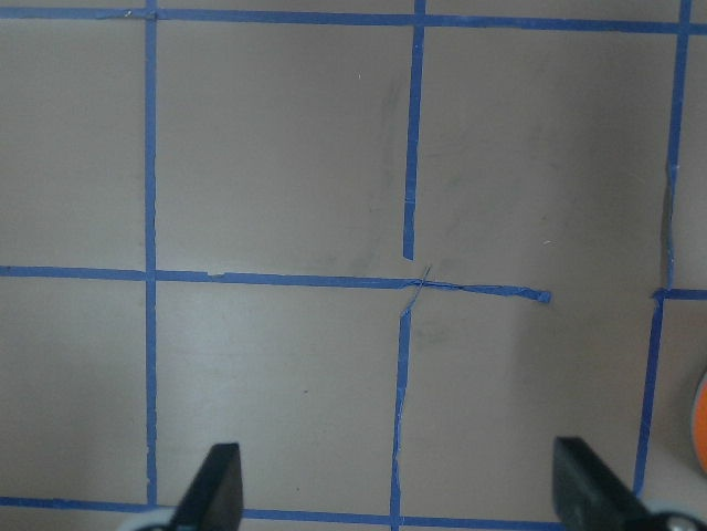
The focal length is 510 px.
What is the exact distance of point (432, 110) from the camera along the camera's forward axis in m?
0.469

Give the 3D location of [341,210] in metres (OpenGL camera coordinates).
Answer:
(-0.012, 0.053, -0.479)

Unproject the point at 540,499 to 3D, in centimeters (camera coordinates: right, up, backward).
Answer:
(18.1, -22.6, -50.0)

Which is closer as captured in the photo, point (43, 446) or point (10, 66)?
point (10, 66)

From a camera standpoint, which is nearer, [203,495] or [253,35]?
[203,495]

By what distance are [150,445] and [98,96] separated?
336 mm

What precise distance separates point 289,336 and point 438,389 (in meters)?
0.151

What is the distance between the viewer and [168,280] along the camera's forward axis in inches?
19.22

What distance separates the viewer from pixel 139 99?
0.473 meters

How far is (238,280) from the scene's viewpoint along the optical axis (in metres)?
0.487

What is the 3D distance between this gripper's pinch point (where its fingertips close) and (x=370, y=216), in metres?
0.335

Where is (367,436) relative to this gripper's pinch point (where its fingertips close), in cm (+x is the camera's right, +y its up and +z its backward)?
(0.0, -10.6, -33.8)

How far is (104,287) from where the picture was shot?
1.608 feet

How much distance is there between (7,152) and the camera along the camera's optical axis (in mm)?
480

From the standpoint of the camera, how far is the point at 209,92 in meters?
0.471

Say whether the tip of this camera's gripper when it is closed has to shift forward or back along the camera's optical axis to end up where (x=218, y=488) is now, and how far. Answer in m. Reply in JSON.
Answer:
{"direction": "back", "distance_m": 0.038}

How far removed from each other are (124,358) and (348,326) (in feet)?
0.720

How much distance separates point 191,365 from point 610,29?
0.496 metres

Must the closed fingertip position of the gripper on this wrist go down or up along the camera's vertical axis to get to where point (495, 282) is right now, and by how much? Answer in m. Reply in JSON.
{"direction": "up", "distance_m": 0.044}

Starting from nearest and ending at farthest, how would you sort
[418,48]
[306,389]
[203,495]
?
[203,495] < [418,48] < [306,389]

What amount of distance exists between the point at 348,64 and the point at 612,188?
26.7 centimetres

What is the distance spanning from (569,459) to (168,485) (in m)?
0.474

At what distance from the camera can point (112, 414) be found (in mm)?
502

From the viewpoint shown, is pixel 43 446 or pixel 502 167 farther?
pixel 43 446

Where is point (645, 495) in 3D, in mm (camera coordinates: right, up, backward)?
(283, -221, -498)

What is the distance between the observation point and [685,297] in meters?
0.479

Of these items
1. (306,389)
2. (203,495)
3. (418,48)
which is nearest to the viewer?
(203,495)
